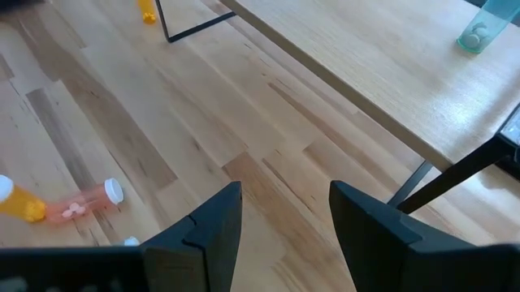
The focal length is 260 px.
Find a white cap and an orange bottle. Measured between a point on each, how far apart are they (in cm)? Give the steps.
White cap: pixel (112, 186), depth ≈ 26.0 cm
Orange bottle: pixel (22, 205), depth ≈ 23.7 cm
Difference in the image plane ≈ 7.1 cm
Depth difference = 26.0 - 23.7 = 2.3 cm
Distance = sqrt(difference in the image plane^2 + depth difference^2) = sqrt(7.1^2 + 2.3^2) = 7.5 cm
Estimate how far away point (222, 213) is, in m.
0.075
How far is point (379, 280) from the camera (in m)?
0.070
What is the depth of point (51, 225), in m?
0.257
